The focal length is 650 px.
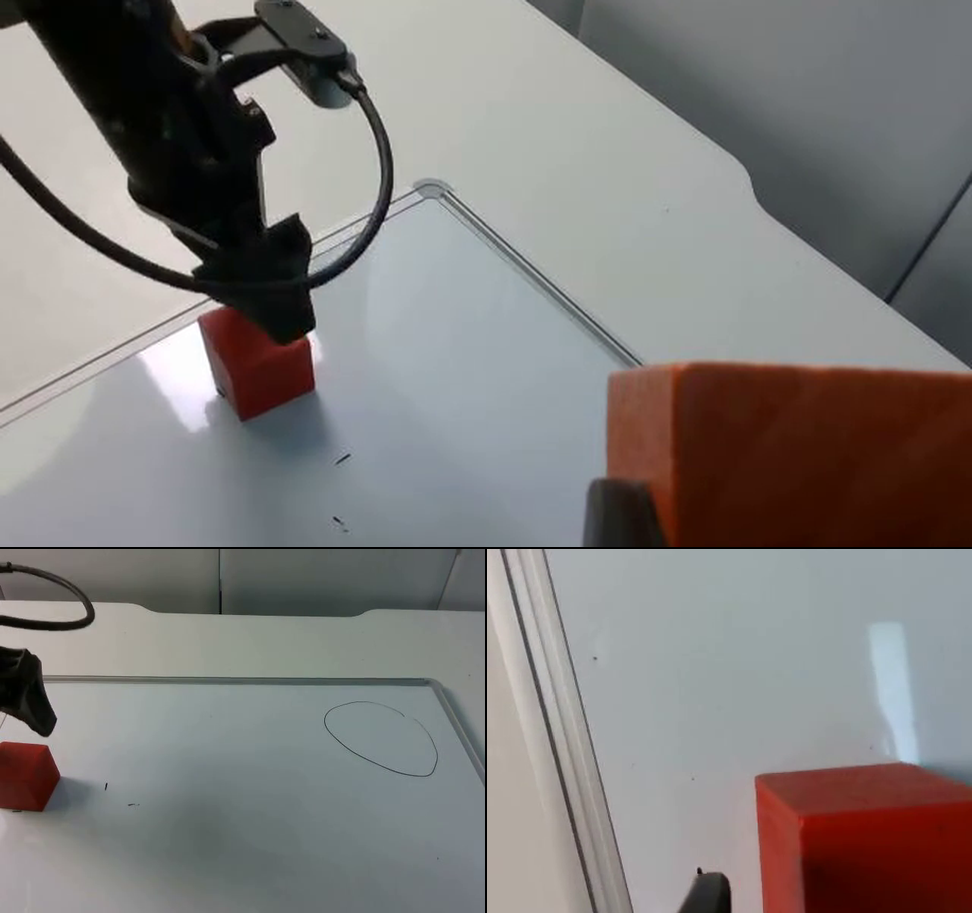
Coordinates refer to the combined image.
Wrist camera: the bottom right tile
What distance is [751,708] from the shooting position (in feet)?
0.648

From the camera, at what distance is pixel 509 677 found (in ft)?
0.606

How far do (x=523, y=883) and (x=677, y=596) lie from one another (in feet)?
0.309

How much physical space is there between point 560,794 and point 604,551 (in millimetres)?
70

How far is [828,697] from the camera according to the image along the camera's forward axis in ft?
0.663

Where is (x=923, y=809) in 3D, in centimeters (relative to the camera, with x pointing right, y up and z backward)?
(4.6, -1.9, -15.4)

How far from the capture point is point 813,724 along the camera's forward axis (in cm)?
20.2

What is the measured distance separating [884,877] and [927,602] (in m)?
0.096

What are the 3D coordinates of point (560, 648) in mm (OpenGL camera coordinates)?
(-48, 23, -186)

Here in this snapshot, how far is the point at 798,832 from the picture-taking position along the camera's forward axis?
151 millimetres

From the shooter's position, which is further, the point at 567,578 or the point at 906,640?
the point at 906,640

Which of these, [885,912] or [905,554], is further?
[905,554]

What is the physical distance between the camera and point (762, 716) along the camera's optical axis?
0.650 feet

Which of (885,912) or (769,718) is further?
(769,718)

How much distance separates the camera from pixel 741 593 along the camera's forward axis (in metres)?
0.195

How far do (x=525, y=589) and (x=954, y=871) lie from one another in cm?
13.5

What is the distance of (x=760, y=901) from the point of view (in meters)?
0.203
